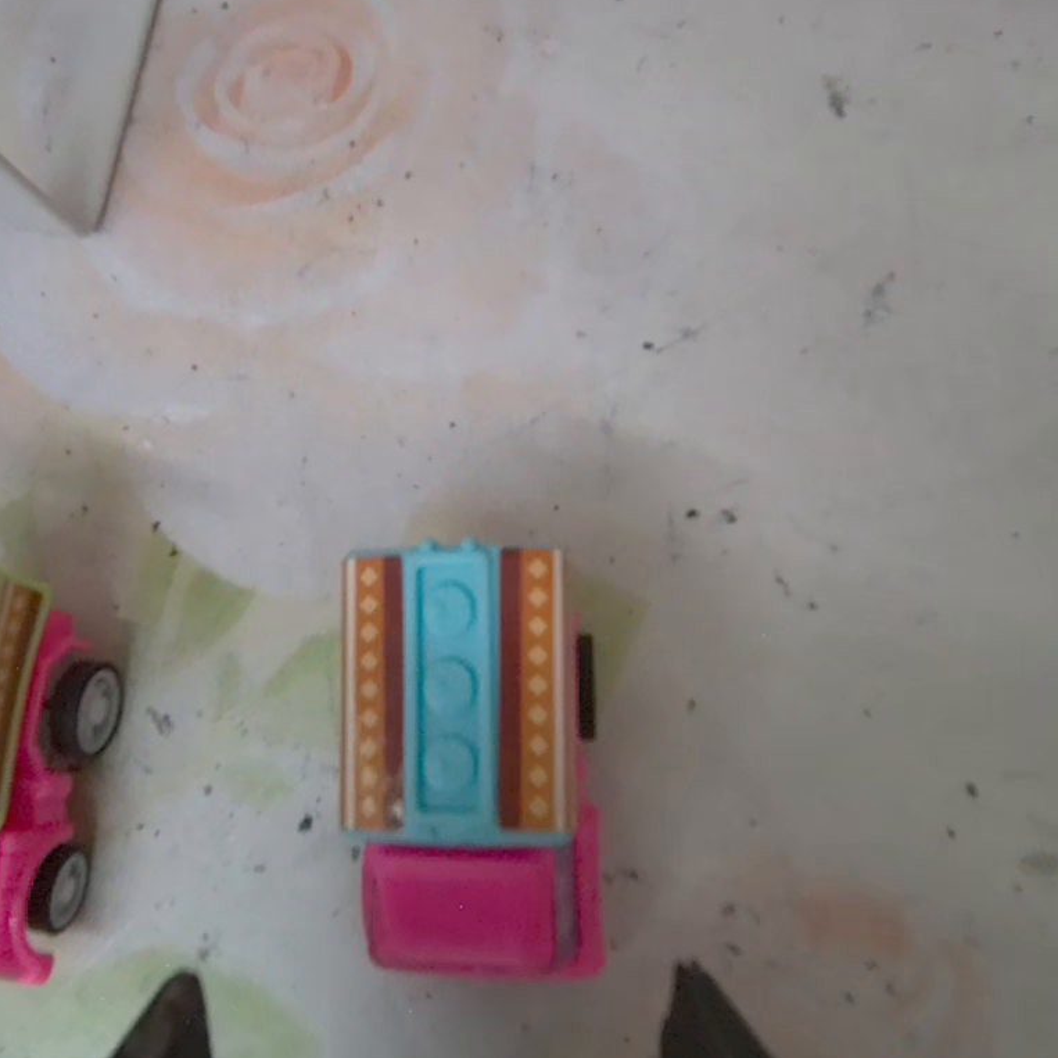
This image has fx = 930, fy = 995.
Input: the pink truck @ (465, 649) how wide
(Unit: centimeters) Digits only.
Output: 2.5
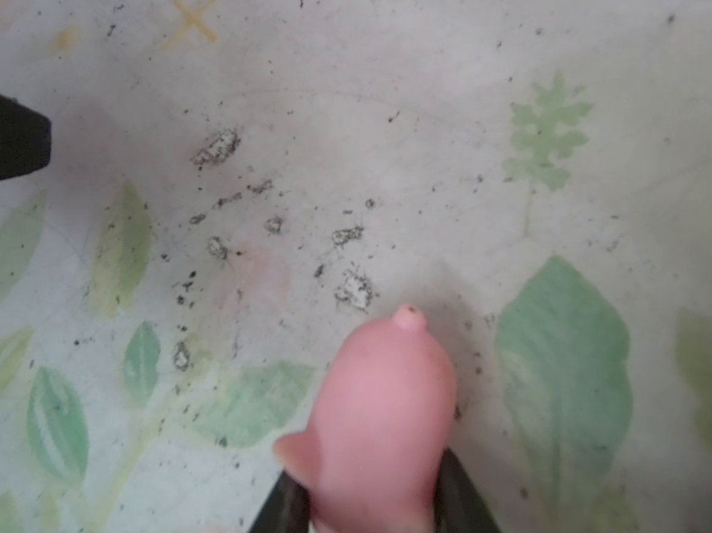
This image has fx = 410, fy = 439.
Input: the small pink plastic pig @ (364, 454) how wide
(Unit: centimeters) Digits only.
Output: 3.5
